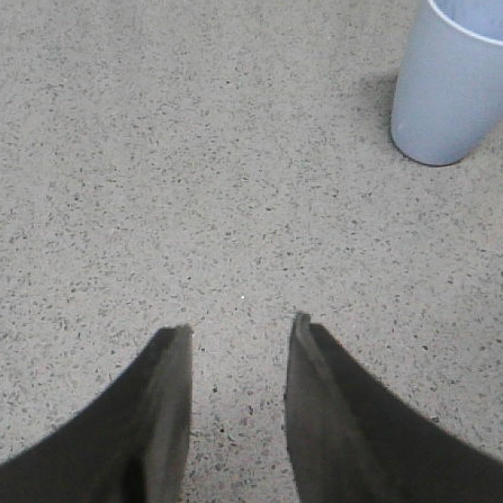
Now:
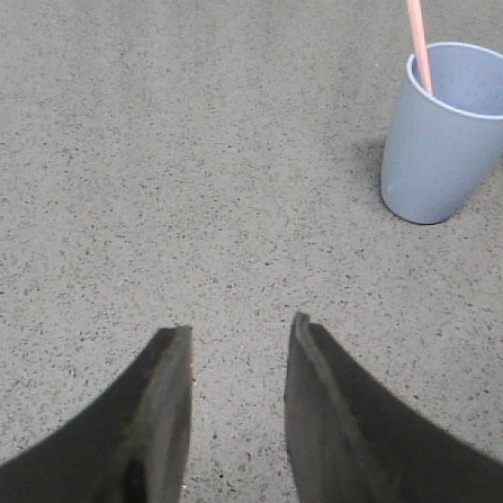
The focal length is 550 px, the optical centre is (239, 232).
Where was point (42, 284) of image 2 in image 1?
[28, 231]
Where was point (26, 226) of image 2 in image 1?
[9, 170]
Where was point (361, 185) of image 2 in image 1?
[369, 123]
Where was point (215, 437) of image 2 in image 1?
[215, 390]
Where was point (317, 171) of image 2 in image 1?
[322, 109]
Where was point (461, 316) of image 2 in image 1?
[474, 263]
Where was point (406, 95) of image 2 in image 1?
[423, 22]
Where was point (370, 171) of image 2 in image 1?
[379, 108]
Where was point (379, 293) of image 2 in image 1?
[387, 239]
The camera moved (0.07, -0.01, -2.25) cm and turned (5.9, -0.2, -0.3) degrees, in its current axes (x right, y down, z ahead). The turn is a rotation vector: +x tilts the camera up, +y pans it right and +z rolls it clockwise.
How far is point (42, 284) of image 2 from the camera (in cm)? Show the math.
Match in image 1: (28, 231)
Lens distortion: small
With the camera's turn undone = (28, 231) rotated by (-5.9, 0.2, 0.3) degrees = (29, 287)
Disparity in x = 29 - 42 = -13 px
Pixels from centre = 29 - 239 = -210 px
Depth = (focal length * move right - pixels from centre * move ahead) / disparity = (550 * 0.07 - (-210) * (-2.25)) / (-13) = (38.5 - 472.5) / (-13) = -434 / (-13) = 33.4 cm
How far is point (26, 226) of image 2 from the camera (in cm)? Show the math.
Match in image 1: (9, 170)
Lens distortion: small
With the camera's turn undone = (9, 170) rotated by (-5.9, 0.2, 0.3) degrees = (13, 226)
Disparity in x = 13 - 26 = -13 px
Pixels from centre = 13 - 239 = -226 px
Depth = (focal length * move right - pixels from centre * move ahead) / disparity = (550 * 0.07 - (-226) * (-2.25)) / (-13) = (38.5 - 508.5) / (-13) = -470 / (-13) = 36.2 cm
